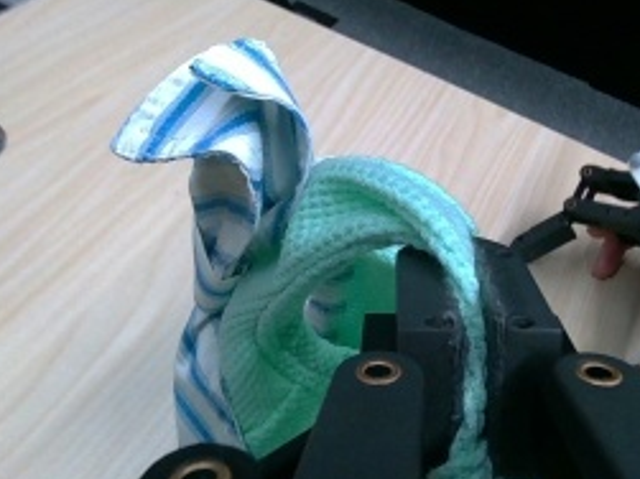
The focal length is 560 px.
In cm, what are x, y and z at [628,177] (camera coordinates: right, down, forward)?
(17.6, -3.6, 29.5)

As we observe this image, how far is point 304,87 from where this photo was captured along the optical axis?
0.424 metres

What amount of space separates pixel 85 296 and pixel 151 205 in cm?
6.8

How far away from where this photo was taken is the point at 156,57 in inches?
17.08

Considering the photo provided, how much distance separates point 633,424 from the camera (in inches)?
2.20

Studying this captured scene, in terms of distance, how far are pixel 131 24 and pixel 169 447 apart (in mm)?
330

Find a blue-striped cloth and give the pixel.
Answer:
(235, 136)

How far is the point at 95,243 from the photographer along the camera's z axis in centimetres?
33.1

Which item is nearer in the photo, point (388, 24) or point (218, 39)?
point (218, 39)

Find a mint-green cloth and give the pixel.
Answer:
(376,276)

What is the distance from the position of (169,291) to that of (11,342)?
75 mm

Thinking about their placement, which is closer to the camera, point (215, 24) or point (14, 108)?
point (14, 108)

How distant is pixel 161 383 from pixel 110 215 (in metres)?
0.113

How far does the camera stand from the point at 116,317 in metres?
0.305

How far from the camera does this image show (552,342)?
0.072 m

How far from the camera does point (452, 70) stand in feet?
5.024

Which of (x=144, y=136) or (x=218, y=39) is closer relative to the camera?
(x=144, y=136)

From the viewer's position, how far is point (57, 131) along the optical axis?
38.1 centimetres

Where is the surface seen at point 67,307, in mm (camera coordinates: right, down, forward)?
(-128, 35, 307)
